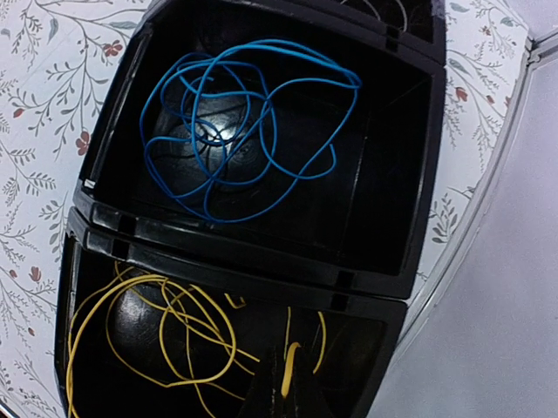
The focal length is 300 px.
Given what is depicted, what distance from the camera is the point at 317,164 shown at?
0.19m

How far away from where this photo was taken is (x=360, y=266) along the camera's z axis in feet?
0.43

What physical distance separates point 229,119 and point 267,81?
0.115 feet

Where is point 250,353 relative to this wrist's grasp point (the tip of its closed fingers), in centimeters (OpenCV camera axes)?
(-2.1, 4.6, 9.0)

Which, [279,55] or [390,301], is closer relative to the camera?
[390,301]

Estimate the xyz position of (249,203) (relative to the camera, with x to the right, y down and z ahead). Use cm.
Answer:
(-1.9, -0.2, 18.6)

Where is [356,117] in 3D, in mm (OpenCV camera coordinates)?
(54, -63, 199)

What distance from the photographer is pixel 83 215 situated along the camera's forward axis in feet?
0.37

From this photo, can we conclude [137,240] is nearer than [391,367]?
Yes

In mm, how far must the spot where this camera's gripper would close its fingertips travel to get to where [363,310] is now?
41

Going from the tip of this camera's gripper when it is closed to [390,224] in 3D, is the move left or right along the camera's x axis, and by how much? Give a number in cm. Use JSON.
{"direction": "right", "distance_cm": 5.3}

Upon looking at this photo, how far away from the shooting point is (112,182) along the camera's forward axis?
148mm

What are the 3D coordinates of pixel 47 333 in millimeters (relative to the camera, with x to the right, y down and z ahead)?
(-176, 96, 163)

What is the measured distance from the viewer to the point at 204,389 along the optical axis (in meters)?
0.18

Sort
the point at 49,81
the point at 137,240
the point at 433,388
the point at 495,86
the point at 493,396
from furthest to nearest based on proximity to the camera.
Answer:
1. the point at 495,86
2. the point at 433,388
3. the point at 49,81
4. the point at 493,396
5. the point at 137,240

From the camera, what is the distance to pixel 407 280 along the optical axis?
119mm

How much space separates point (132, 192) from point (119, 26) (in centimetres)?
13.4

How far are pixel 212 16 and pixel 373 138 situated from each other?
0.12m

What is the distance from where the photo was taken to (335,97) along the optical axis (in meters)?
0.19

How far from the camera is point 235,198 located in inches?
7.28

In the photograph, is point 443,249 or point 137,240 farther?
point 443,249

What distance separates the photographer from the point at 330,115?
19.6 cm

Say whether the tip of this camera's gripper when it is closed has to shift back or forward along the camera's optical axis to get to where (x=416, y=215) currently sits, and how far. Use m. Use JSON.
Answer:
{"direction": "forward", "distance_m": 0.028}

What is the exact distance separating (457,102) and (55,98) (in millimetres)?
328

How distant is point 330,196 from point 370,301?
92 mm

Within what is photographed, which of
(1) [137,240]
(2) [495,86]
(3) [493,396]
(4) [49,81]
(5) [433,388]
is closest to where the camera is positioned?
(1) [137,240]

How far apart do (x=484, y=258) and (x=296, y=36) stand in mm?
259
